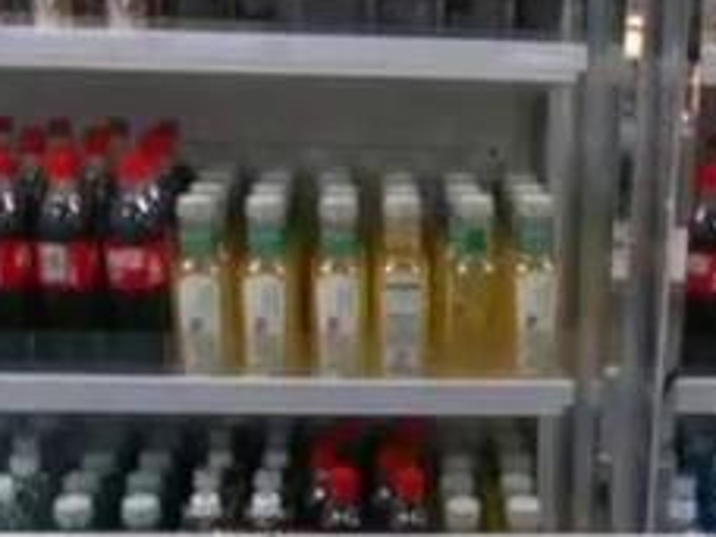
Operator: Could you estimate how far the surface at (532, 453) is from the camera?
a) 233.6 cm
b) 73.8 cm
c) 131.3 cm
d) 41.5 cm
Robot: c
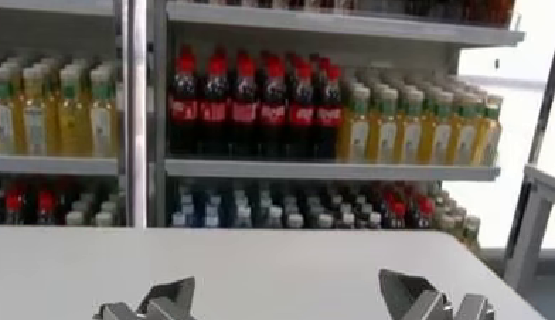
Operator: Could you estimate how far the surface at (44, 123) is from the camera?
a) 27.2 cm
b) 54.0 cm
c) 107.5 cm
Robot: c
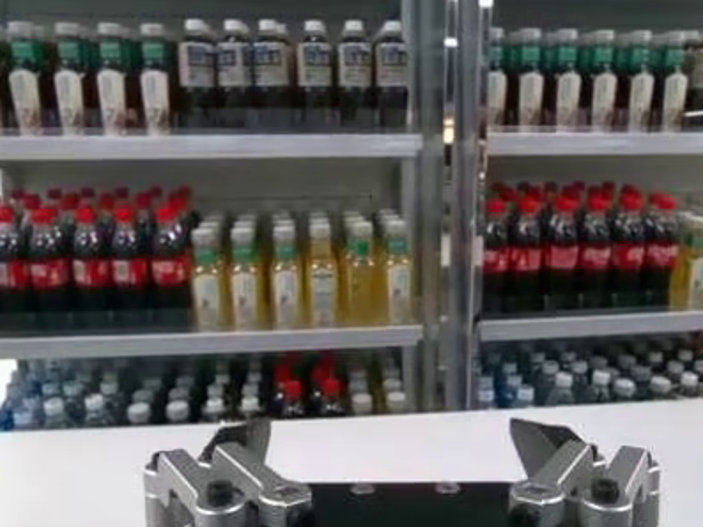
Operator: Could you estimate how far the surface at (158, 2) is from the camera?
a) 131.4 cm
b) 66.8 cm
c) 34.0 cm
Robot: a
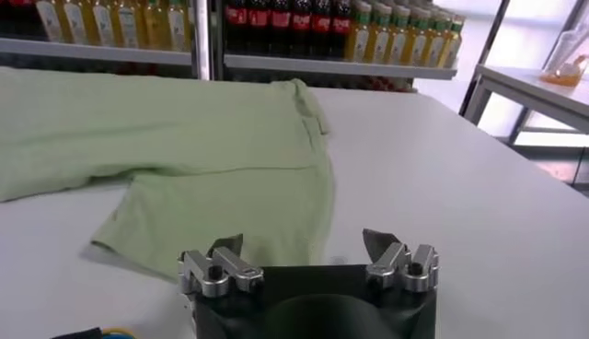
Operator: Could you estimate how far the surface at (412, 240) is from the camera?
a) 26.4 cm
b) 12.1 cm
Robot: a
